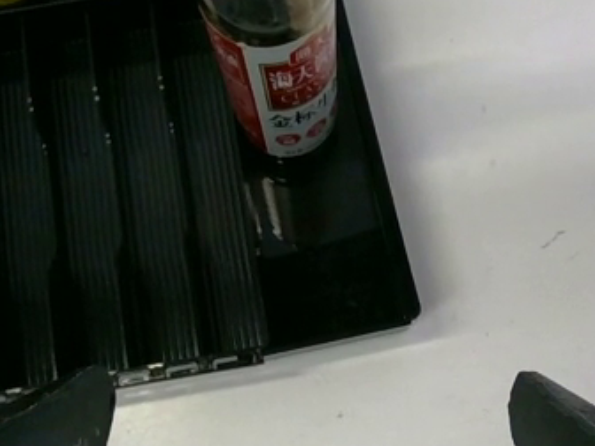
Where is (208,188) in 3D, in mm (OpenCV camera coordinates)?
(-59, -22, 470)

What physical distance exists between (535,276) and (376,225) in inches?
4.31

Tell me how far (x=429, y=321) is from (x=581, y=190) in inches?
5.40

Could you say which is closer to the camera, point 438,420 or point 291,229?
point 438,420

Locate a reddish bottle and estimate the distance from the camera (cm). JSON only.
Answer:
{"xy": [270, 38], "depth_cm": 32.5}

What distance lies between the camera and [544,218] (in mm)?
458

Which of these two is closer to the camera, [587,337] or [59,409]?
[59,409]

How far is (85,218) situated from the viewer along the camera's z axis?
1.531 ft

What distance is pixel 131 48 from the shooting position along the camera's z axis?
0.502 meters

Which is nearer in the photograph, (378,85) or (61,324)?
(61,324)

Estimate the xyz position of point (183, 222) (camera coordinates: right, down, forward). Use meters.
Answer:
(-0.074, 0.000, 0.462)

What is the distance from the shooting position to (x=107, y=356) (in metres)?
0.439

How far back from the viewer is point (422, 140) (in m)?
0.478

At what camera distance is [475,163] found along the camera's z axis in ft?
1.547

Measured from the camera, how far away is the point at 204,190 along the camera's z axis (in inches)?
18.49

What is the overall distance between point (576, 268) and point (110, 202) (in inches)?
12.16

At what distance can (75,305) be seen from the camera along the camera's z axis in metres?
0.449

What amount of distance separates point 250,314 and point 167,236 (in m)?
0.075
